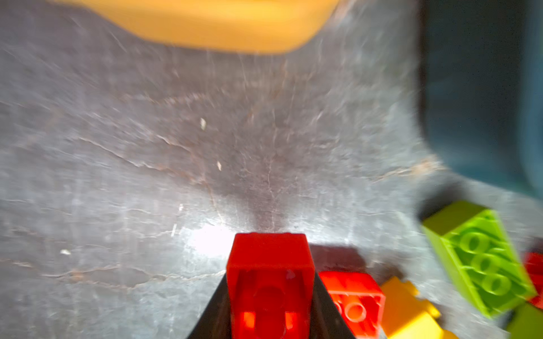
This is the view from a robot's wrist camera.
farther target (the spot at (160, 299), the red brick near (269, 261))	the spot at (160, 299)
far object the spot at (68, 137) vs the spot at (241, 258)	the spot at (68, 137)
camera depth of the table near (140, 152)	0.135 metres
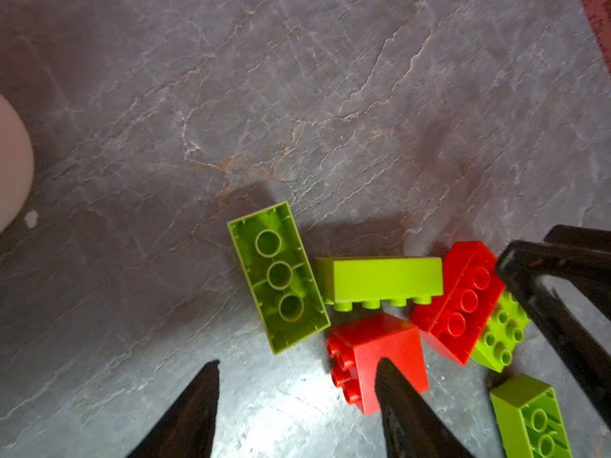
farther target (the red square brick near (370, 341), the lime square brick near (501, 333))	the lime square brick
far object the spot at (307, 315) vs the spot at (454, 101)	the spot at (454, 101)
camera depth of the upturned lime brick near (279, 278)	0.130 metres
